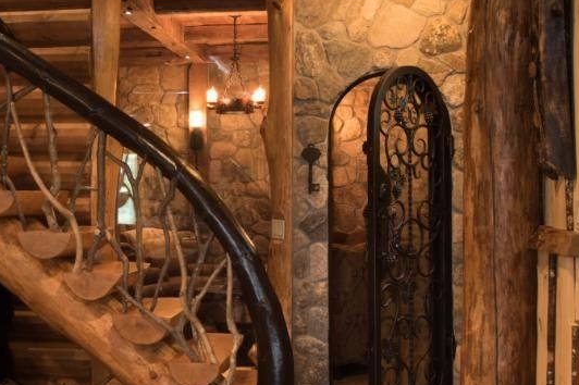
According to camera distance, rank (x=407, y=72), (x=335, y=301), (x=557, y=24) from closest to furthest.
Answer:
1. (x=557, y=24)
2. (x=407, y=72)
3. (x=335, y=301)

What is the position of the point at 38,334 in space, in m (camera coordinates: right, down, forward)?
(-1.75, 1.00, 6.91)

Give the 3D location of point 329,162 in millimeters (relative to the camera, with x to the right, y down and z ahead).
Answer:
(245, -190, 6512)

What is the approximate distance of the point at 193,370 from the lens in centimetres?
532

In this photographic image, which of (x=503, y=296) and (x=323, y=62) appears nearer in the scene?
(x=503, y=296)

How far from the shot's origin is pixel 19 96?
543cm

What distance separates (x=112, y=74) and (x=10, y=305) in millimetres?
1723

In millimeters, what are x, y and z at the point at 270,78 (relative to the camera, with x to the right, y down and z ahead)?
(-135, -780, 6978)

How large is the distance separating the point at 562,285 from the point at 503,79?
1.03 meters

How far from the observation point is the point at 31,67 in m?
5.40

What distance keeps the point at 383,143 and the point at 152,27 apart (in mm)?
2797

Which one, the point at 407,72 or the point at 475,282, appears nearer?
the point at 475,282

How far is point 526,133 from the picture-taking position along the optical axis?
4.81 m

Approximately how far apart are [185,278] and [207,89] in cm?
747

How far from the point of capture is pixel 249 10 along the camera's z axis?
921 cm

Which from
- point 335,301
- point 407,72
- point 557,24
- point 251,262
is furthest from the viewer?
point 335,301

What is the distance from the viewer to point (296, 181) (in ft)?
21.8

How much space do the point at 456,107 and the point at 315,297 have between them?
1.52 metres

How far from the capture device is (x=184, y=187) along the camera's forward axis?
210 inches

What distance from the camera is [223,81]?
12.7 metres

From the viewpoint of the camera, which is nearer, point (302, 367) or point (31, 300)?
point (31, 300)

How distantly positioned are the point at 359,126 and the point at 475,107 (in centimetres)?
481

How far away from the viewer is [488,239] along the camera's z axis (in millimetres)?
4868
